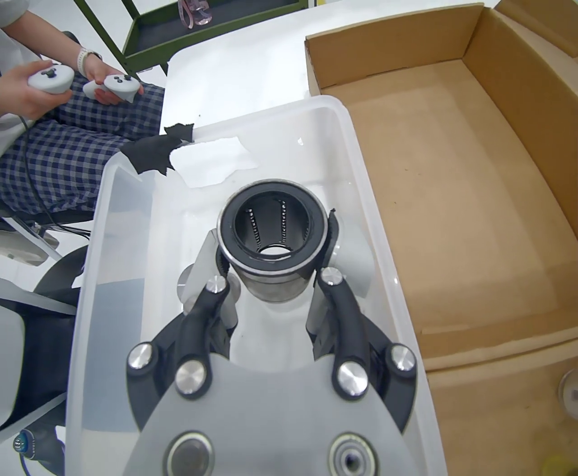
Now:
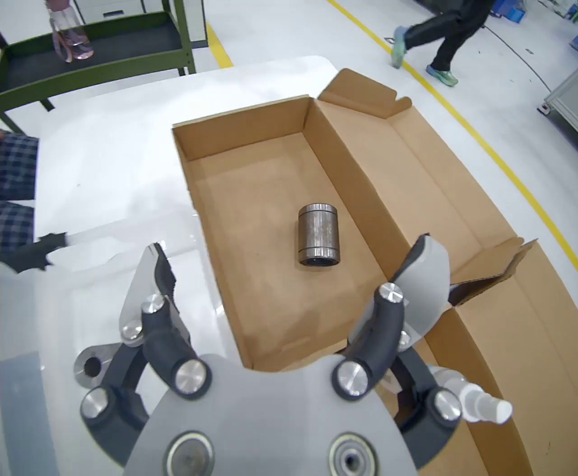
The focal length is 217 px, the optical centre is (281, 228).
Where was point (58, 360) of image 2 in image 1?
[161, 283]
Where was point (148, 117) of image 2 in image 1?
[271, 50]
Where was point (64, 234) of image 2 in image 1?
[191, 126]
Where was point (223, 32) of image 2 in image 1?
out of view
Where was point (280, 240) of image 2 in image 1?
[431, 187]
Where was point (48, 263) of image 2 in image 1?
[169, 165]
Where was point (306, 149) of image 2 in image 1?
[468, 79]
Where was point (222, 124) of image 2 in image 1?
[366, 36]
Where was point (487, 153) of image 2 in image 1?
out of view
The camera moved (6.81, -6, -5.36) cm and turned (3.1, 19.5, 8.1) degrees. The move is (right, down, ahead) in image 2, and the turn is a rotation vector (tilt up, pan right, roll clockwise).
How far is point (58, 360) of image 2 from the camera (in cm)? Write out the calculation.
In image 1: (161, 283)
Lens distortion: too large to triangulate
Estimated depth ≈ 22.5 cm
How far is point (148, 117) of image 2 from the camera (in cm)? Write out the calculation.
In image 1: (271, 50)
Lens distortion: too large to triangulate
Estimated depth ≈ 37.4 cm
